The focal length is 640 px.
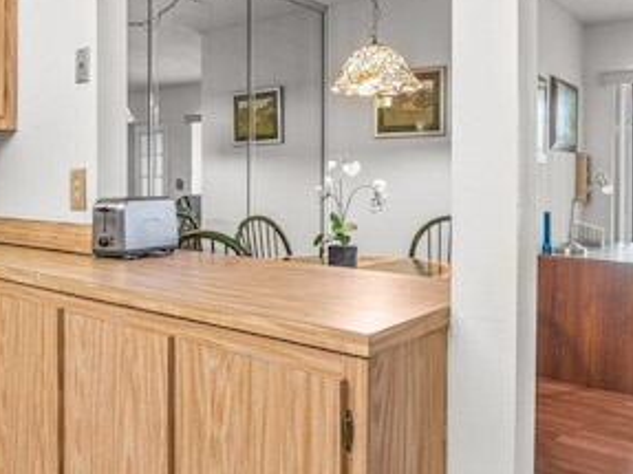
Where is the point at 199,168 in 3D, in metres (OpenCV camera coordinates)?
(-0.90, -0.52, 4.78)

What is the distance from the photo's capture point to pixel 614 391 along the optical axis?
3.85 meters

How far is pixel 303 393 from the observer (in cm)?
115

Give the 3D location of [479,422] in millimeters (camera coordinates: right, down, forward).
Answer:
(308, 357, 1301)

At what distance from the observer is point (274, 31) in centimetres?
475

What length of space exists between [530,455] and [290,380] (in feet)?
1.77

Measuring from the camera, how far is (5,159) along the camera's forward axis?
7.99 ft

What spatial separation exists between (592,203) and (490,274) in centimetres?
458

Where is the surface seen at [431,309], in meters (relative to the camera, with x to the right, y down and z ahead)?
(0.22, 0.14, 1.29)

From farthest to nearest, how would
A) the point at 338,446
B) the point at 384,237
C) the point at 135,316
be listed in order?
the point at 384,237, the point at 135,316, the point at 338,446

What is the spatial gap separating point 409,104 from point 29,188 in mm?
2883

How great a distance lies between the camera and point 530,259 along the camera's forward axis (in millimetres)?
1307

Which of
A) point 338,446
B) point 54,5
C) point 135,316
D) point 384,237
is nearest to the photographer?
point 338,446

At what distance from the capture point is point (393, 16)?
459cm

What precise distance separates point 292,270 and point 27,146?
4.00 ft

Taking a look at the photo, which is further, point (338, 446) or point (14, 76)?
point (14, 76)

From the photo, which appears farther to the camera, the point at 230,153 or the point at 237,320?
the point at 230,153

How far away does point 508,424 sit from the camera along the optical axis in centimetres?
127

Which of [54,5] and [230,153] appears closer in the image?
[54,5]

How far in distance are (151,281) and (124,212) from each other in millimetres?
445

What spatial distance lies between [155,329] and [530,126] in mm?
868

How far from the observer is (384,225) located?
475 cm

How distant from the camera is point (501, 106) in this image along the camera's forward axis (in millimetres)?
1232
